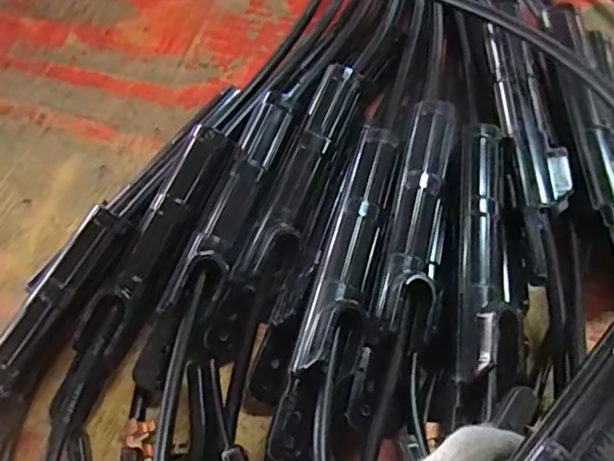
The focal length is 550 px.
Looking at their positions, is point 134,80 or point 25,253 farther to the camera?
point 134,80

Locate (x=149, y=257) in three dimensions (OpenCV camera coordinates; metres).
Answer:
(-0.094, 0.016, 0.326)

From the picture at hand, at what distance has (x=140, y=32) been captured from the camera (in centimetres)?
46.7

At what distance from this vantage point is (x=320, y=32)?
404mm

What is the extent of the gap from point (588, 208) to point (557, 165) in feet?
0.101

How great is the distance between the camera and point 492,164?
1.080ft

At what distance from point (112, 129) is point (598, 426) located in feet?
1.226

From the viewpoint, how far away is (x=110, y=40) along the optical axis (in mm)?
468

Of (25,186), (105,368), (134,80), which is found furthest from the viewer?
(134,80)

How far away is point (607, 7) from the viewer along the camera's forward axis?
0.443m

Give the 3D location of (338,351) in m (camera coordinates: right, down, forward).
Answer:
(0.016, 0.064, 0.288)

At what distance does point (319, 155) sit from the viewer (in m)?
0.344

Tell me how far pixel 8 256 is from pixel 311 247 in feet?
0.699

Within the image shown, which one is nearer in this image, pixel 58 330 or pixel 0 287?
pixel 58 330

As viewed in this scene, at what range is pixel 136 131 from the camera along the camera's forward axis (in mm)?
422

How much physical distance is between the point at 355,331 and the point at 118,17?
1.171 ft

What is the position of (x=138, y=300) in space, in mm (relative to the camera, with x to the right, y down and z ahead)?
(-98, 41, 319)

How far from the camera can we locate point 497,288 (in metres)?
0.301

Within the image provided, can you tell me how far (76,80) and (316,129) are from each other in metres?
0.230

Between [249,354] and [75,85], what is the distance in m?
0.275

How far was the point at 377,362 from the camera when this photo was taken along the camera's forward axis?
0.290 meters

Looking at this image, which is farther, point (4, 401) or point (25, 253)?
point (25, 253)

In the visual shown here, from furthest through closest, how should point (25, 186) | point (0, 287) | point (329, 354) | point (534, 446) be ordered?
1. point (25, 186)
2. point (0, 287)
3. point (329, 354)
4. point (534, 446)
